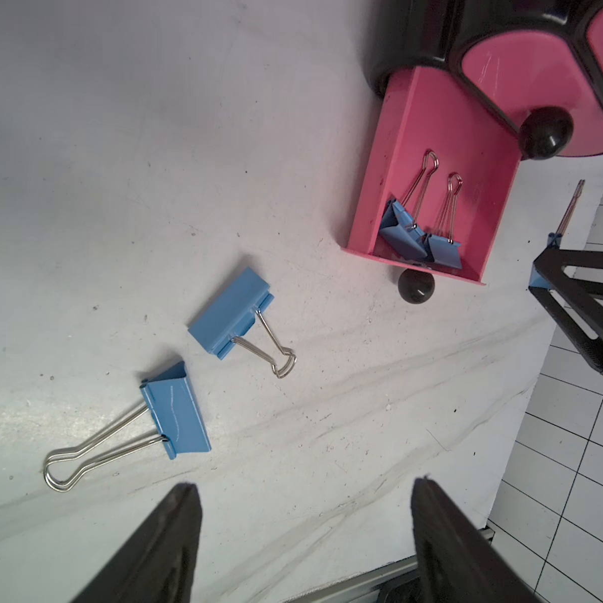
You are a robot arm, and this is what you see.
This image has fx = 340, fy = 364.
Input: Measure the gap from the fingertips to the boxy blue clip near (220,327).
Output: It's 11.8 cm.
